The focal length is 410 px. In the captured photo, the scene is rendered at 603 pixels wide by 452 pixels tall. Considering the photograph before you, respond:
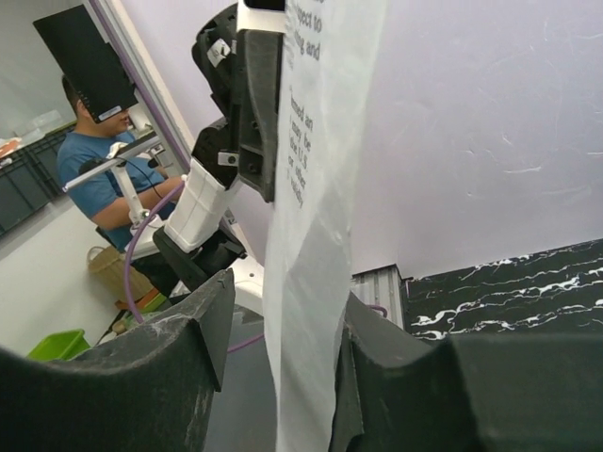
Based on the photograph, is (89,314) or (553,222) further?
(89,314)

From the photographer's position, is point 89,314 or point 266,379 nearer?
point 266,379

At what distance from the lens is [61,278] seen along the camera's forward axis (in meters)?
2.378

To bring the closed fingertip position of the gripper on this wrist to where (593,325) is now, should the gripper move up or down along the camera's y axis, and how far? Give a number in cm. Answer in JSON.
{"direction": "down", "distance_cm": 12.1}

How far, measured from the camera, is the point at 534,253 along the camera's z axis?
0.742 meters

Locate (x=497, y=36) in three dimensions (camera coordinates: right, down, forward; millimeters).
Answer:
(297, -288, 623)

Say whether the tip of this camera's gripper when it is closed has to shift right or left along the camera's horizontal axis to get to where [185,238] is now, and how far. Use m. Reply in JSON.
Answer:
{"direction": "left", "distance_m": 0.148}

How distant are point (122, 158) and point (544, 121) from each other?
0.807 m

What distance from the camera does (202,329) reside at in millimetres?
94

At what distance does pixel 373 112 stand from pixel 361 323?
2.166ft

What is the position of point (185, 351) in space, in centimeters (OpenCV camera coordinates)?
(-2.3, 2.5, 8.0)

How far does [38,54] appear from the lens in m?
2.875

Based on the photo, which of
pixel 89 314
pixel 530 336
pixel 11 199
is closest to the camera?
pixel 530 336

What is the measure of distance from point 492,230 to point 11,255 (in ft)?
7.709

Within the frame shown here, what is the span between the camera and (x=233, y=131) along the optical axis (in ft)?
1.145

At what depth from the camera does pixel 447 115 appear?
0.692m

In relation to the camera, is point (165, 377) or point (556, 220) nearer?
point (165, 377)

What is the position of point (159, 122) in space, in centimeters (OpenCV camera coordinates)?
(-25.4, -18.4, 72.5)

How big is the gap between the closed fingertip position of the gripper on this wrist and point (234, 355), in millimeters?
728

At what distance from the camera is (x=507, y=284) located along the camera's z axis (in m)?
0.702

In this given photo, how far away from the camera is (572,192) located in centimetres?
72.3

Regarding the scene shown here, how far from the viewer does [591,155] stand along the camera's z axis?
688mm

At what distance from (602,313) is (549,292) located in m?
0.079

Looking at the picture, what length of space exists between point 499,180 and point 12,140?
9.042ft

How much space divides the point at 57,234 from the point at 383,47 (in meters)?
2.405

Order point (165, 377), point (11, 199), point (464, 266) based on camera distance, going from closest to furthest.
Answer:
point (165, 377)
point (464, 266)
point (11, 199)

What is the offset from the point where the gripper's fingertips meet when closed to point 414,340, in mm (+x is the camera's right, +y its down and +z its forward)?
(34, 4, -65)
